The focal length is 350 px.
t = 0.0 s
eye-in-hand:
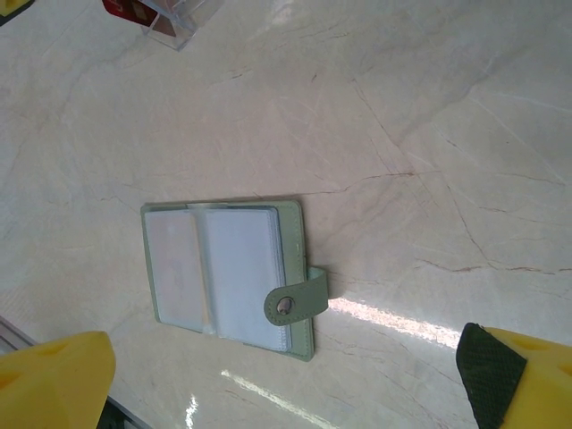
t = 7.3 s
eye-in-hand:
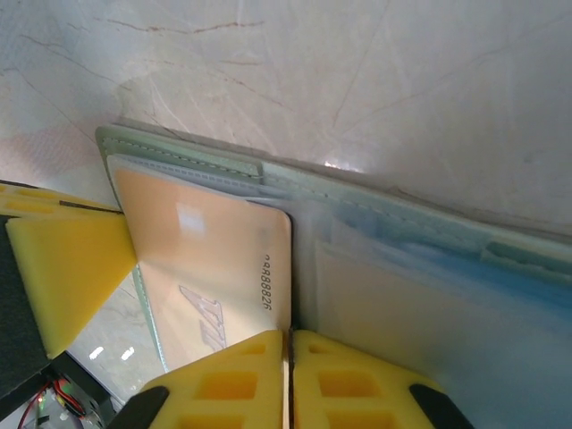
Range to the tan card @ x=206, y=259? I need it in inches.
3.6 inches
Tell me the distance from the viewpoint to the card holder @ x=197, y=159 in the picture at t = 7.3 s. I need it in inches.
3.2 inches
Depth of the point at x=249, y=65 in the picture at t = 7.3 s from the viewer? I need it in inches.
2.6 inches
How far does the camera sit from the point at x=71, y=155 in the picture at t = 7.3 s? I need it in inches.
4.8 inches
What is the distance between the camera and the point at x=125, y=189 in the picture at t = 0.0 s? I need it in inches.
12.3 inches
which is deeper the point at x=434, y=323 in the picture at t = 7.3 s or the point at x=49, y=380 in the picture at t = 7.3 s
The point at x=49, y=380 in the picture at t = 7.3 s
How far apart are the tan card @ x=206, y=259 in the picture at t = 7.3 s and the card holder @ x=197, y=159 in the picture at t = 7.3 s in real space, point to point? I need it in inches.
1.0 inches
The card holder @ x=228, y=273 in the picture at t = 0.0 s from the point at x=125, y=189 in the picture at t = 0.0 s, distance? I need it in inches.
5.3 inches
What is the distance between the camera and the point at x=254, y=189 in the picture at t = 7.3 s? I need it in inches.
3.0 inches
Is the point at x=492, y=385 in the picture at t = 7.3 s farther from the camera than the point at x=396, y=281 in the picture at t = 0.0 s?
No
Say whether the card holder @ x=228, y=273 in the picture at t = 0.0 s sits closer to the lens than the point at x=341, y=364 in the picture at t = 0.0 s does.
No
